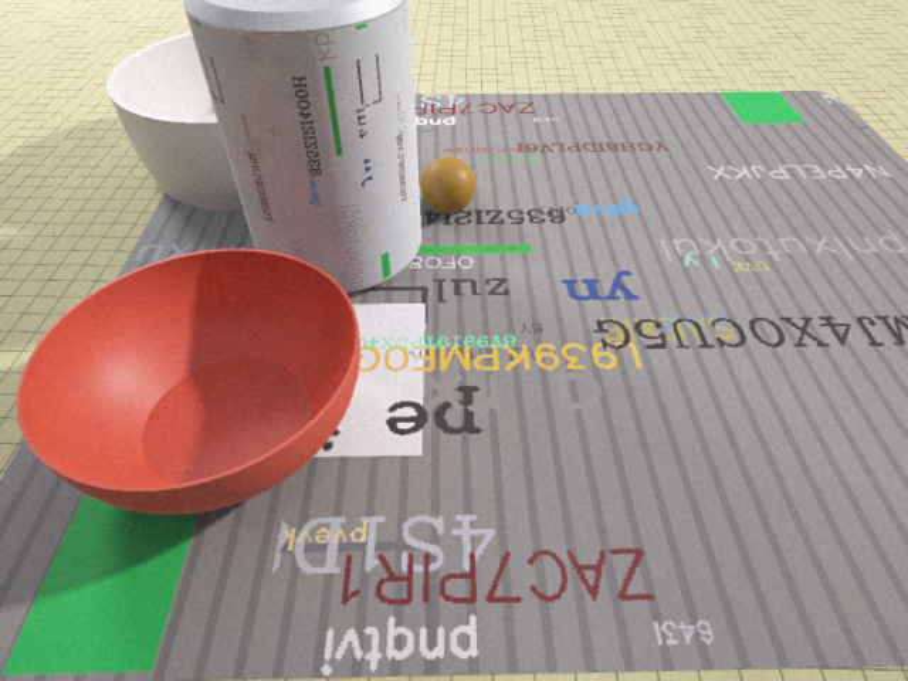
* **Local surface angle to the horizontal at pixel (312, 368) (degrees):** 41 degrees
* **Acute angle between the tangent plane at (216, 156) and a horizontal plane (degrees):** 87 degrees
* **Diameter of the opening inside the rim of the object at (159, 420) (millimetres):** 95 mm
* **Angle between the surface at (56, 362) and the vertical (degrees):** 9 degrees
